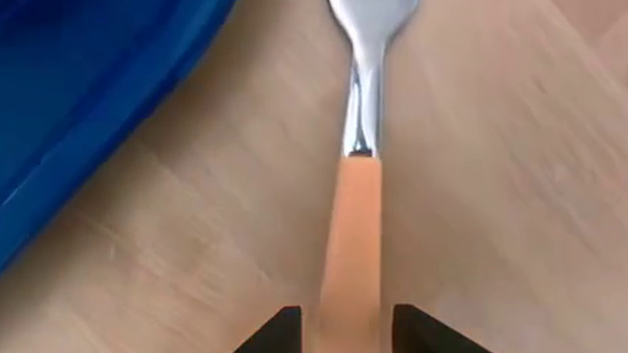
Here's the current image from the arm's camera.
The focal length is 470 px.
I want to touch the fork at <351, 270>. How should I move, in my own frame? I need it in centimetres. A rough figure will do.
0 cm right, 1 cm up and 1 cm forward to get there.
